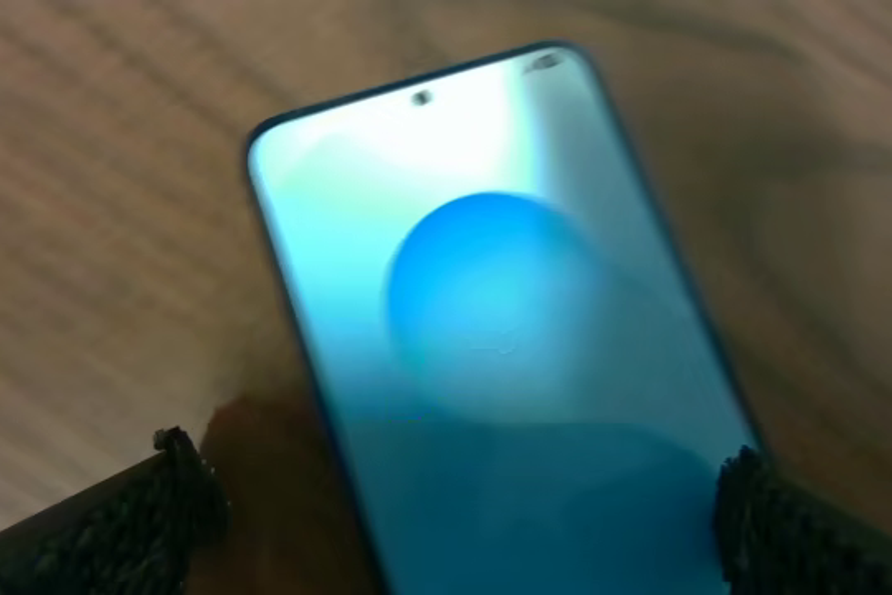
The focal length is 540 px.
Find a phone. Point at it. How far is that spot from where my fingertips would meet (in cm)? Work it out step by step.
Where the fingertips would meet: pixel (456, 488), depth ≈ 9.5 cm
Phone: pixel (529, 395), depth ≈ 9.8 cm
Ahead = object depth − fingertip depth = 9.8 − 9.5 = 0.3 cm
Right of the fingertips ≈ 1.3 cm
Down from the fingertips ≈ -1.6 cm
Straight-line distance = √(ahead² + right² + down²) = √(0.3² + 1.3² + (-1.6)²) = 2.1 cm
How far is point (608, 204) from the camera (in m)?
0.110
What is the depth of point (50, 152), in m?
0.106
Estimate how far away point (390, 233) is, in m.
0.102
